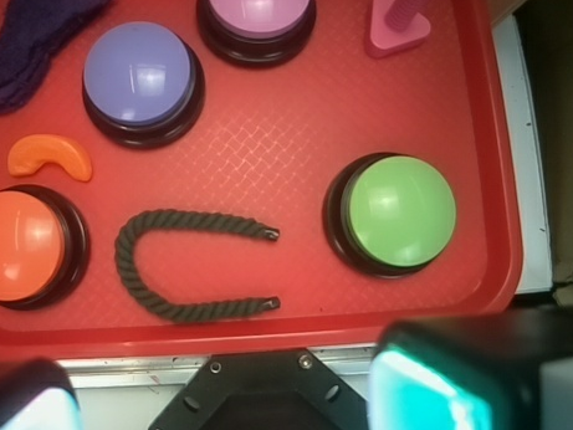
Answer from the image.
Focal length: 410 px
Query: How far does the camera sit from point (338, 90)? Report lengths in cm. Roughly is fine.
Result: 30
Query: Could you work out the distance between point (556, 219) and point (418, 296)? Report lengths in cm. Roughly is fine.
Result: 13
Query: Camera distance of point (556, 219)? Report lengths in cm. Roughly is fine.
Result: 32
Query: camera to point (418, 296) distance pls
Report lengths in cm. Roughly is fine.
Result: 30
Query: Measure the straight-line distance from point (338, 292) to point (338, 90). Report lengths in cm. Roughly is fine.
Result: 14
